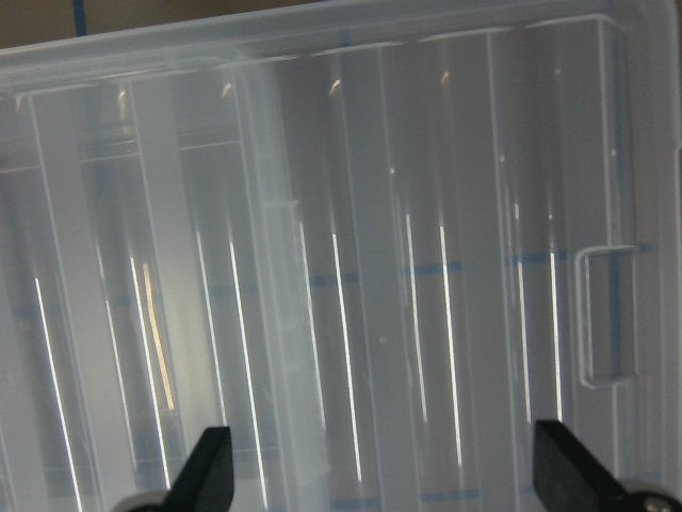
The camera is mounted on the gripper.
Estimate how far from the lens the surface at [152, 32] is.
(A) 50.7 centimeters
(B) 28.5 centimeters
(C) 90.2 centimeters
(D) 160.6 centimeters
(B) 28.5 centimeters
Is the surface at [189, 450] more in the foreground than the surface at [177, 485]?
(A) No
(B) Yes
(A) No
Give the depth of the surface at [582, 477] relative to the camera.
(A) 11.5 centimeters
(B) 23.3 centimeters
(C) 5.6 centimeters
(A) 11.5 centimeters
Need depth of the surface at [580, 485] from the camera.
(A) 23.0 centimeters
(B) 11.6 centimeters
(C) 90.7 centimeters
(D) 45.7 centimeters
(B) 11.6 centimeters
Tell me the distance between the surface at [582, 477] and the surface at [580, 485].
0.3 centimeters
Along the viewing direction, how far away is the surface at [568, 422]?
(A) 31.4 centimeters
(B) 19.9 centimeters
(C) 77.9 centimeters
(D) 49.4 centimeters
(A) 31.4 centimeters
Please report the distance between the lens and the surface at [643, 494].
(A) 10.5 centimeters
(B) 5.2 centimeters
(A) 10.5 centimeters
